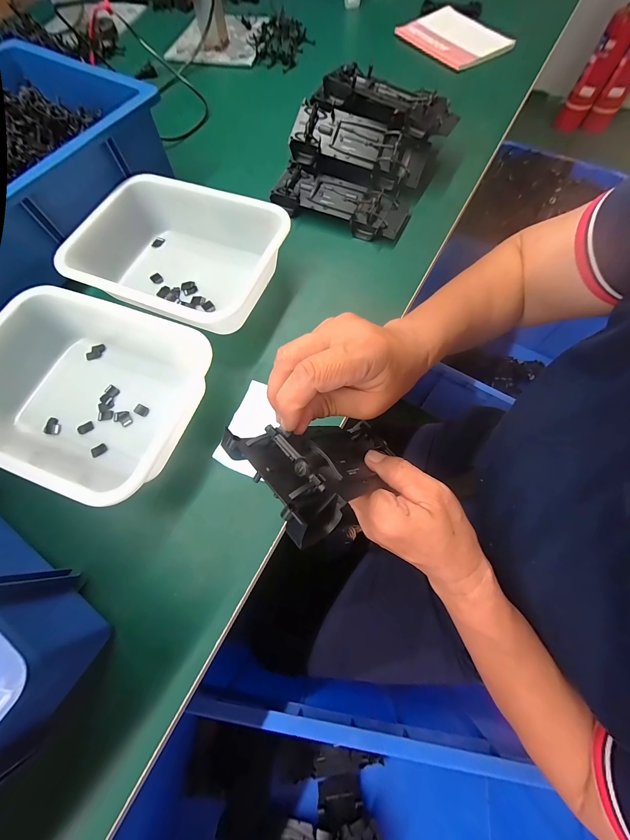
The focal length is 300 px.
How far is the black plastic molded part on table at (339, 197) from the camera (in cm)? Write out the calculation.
Opposite edges: (276, 184), (405, 226)
Real size ≈ 19.4 cm
Apparent size = √((405 - 276)² + (226 - 184)²) = 136 px
Distance = focal length × real size / apparent size = 300 × 19.4 / 136 = 42.8 cm
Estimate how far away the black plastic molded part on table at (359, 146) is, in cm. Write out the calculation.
Opposite edges: (292, 127), (422, 174)
Real size ≈ 19.8 cm
Apparent size = √((422 - 292)² + (174 - 127)²) = 138 px
Distance = focal length × real size / apparent size = 300 × 19.8 / 138 = 43.0 cm
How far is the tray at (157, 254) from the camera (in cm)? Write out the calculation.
Opposite edges: (86, 217), (270, 280)
Real size ≈ 24.7 cm
Apparent size = √((270 - 86)² + (280 - 217)²) = 194 px
Distance = focal length × real size / apparent size = 300 × 24.7 / 194 = 38.2 cm
